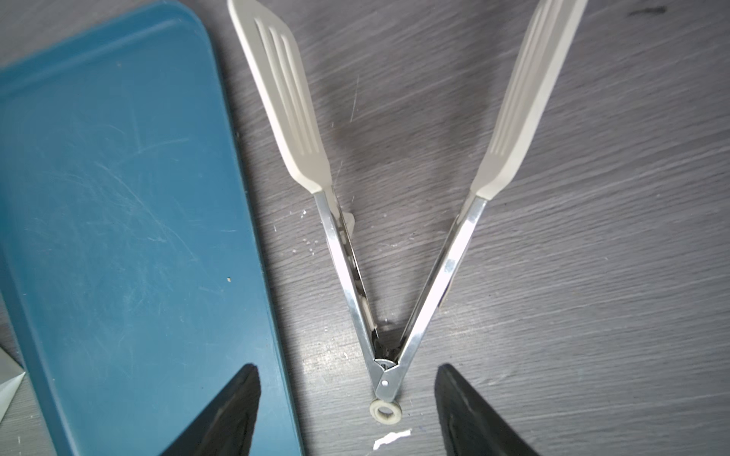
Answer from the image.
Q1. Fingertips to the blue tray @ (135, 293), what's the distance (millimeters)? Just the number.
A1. 219

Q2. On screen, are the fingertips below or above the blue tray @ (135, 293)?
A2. below

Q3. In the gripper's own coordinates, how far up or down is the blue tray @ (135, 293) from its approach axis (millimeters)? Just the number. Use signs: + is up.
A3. -55

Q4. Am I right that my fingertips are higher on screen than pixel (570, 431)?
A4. yes

